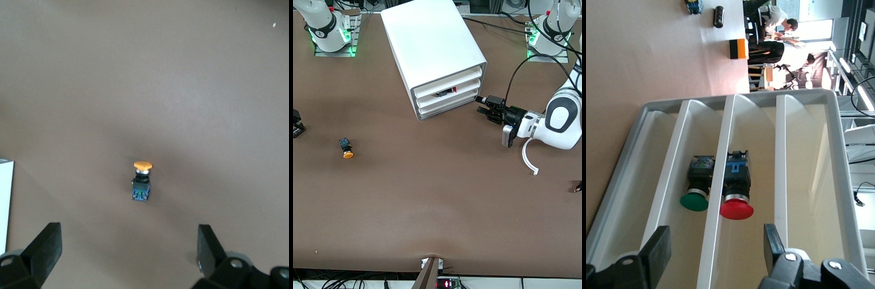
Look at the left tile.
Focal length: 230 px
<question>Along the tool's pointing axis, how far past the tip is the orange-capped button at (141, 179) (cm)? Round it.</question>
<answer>32</answer>
